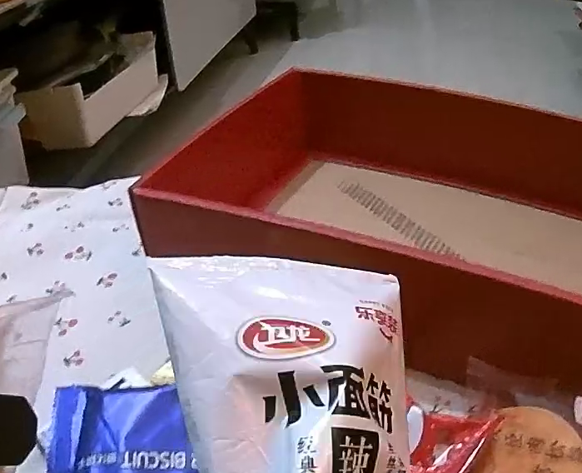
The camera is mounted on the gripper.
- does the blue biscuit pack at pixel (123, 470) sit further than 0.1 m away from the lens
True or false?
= true
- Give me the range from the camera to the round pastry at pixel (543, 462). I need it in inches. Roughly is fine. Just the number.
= 9
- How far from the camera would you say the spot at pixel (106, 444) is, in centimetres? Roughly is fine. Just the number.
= 23
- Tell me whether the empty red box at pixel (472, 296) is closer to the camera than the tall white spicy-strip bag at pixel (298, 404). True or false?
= false
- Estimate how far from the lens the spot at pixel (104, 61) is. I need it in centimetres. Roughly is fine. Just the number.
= 98
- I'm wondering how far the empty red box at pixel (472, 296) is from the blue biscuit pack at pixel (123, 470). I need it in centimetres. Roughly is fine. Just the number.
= 16
